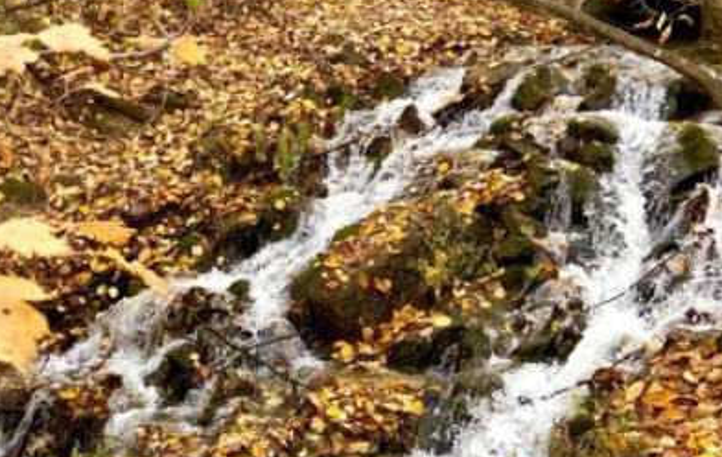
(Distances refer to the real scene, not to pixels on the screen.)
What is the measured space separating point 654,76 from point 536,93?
1.33 metres

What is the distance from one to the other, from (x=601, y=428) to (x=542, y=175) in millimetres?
3306

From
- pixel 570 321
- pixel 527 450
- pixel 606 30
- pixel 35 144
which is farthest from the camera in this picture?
pixel 35 144

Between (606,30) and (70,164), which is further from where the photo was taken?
(70,164)

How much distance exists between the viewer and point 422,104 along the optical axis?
392 inches

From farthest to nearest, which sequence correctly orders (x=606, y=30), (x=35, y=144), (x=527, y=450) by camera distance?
1. (x=35, y=144)
2. (x=527, y=450)
3. (x=606, y=30)

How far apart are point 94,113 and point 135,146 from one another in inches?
31.0

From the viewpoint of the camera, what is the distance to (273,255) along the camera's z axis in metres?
8.13

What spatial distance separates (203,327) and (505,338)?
2.63 m

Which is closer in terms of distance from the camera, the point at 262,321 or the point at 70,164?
the point at 262,321

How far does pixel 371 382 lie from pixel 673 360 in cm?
217

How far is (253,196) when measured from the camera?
28.0 feet

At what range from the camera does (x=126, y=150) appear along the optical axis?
903 cm

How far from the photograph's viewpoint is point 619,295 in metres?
7.12

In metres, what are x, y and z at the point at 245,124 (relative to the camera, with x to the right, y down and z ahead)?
(-1.35, -1.20, 9.14)

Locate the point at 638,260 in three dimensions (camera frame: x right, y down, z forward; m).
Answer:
(2.40, 0.30, 7.54)

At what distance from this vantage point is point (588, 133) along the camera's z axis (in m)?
8.56

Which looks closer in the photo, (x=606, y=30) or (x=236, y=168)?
(x=606, y=30)

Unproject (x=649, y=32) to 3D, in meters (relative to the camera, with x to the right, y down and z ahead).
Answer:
(4.17, -2.89, 12.83)

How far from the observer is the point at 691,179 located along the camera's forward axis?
7991 mm

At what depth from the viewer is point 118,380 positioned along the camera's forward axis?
21.9ft

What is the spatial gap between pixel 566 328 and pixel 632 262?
1.12 metres

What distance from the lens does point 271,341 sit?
704cm
